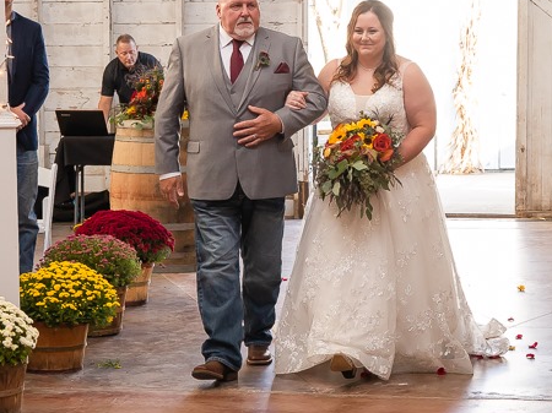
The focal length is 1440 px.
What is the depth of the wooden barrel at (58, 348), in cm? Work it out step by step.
Endpoints: (30, 355), (85, 355)
Physical span: about 25.2 cm
Apparent span = 85 - 30 = 55 px
Distance = focal length * physical span / apparent span = 1440 * 25.2 / 55 = 659.8 cm
